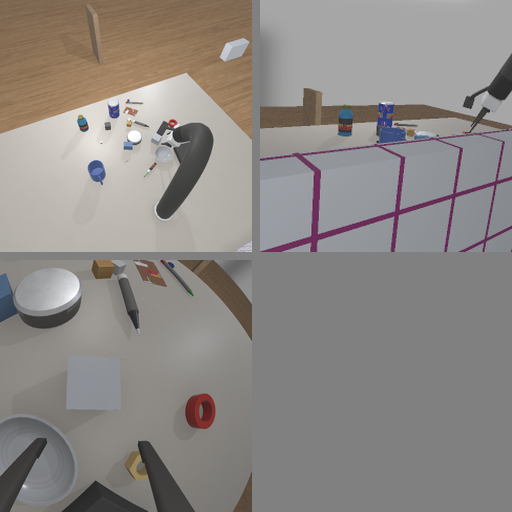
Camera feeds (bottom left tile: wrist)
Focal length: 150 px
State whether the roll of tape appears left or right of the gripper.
Right
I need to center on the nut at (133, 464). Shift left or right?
Right
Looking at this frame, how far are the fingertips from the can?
0.147 metres
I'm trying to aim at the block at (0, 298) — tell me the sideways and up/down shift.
Left: 0.109 metres; up: 0.123 metres
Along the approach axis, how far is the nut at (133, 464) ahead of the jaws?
0.039 metres
